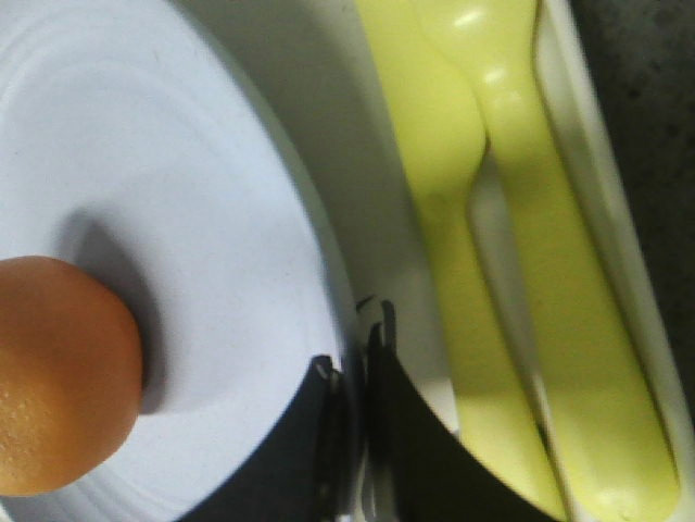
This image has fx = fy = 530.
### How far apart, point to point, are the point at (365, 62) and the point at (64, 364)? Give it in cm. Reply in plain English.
Straight-line distance, the point at (365, 62) to the point at (64, 364): 11.6 cm.

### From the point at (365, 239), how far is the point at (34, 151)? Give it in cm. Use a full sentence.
As the crow flies, the point at (365, 239) to the point at (34, 151) is 12.0 cm.

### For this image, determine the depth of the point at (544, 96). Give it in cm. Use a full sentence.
The camera is separated from the point at (544, 96) by 11.6 cm.

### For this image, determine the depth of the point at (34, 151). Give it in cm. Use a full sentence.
The distance between the lens and the point at (34, 151) is 18.3 cm.

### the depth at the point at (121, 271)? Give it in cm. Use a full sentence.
The camera is separated from the point at (121, 271) by 17.7 cm.

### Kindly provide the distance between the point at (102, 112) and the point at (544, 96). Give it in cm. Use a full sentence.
The distance separating the point at (102, 112) and the point at (544, 96) is roughly 12.5 cm.

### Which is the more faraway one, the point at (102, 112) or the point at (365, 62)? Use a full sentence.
In this photo, of the point at (102, 112) and the point at (365, 62), the more distant one is the point at (102, 112).

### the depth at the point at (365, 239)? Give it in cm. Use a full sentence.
The camera sees the point at (365, 239) at a depth of 14.9 cm.

